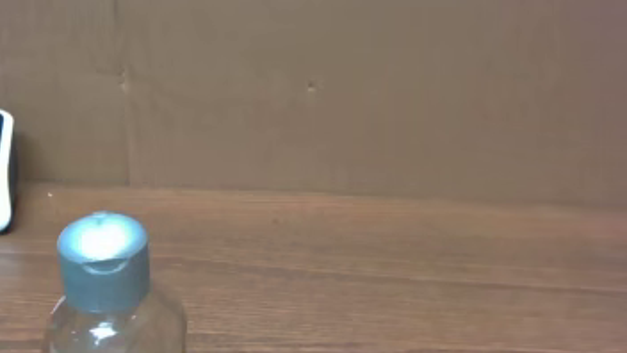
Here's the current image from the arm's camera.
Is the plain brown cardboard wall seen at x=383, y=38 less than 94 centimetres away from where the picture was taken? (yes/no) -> yes
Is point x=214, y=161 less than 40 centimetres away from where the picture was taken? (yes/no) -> no
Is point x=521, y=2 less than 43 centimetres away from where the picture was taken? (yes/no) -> no
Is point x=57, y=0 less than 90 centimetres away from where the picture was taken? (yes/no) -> yes
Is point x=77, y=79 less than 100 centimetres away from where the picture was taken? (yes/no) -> yes
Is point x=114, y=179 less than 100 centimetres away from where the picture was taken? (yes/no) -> yes
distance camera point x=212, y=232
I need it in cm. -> 53.6 centimetres
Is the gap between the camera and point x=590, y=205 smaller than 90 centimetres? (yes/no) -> yes
